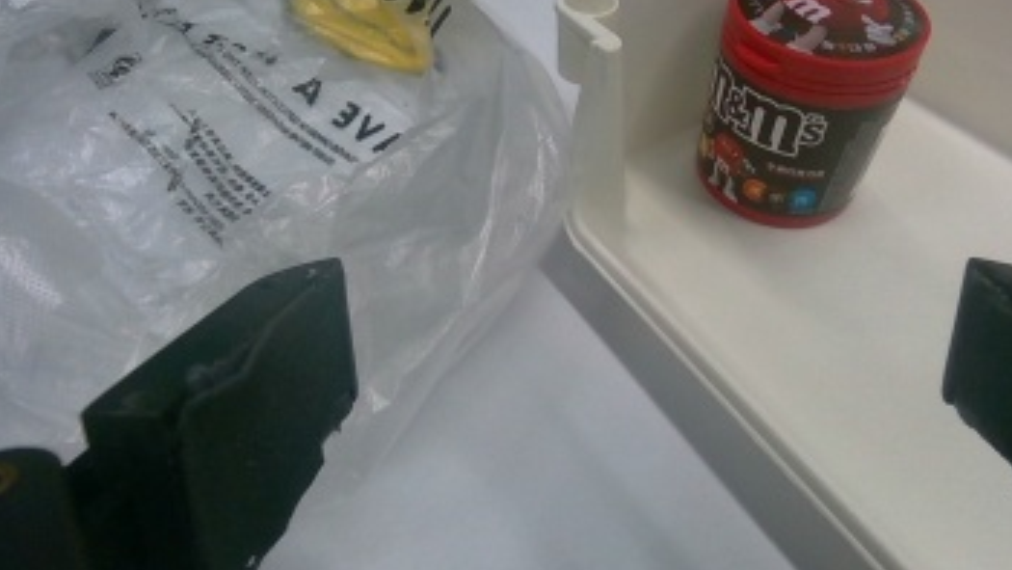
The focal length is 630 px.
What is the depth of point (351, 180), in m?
0.191
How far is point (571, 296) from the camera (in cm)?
21.3
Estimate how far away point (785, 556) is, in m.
0.164
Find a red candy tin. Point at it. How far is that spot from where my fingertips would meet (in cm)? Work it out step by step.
Where the fingertips would meet: pixel (644, 282), depth ≈ 11.2 cm
Red candy tin: pixel (822, 41), depth ≈ 18.7 cm
Forward = object depth − fingertip depth = 18.7 − 11.2 = 7.5 cm
Right of the fingertips ≈ 5.9 cm
Down from the fingertips ≈ -6.7 cm
Straight-line distance = √(forward² + right² + down²) = √(7.5² + 5.9² + (-6.7)²) = 11.7 cm
